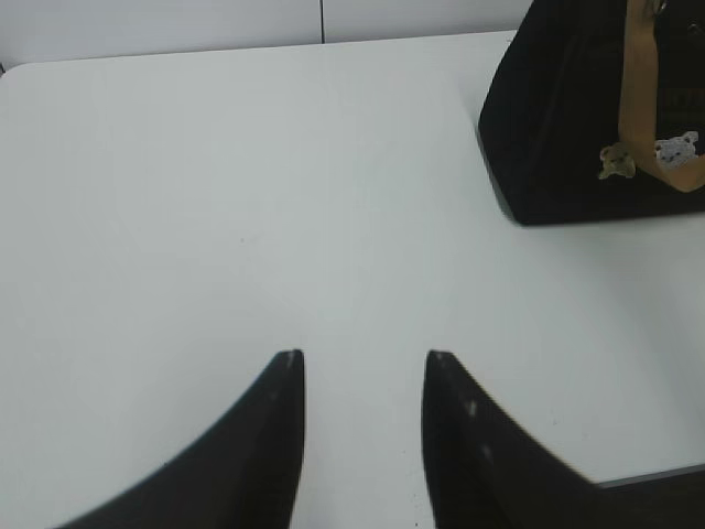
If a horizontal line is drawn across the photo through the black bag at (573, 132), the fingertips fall below it.
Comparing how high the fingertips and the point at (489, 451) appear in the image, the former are higher.
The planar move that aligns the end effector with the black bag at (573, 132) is 15 centimetres right and 1 centimetre up.
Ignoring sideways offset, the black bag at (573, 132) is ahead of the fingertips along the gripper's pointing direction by 30 centimetres.
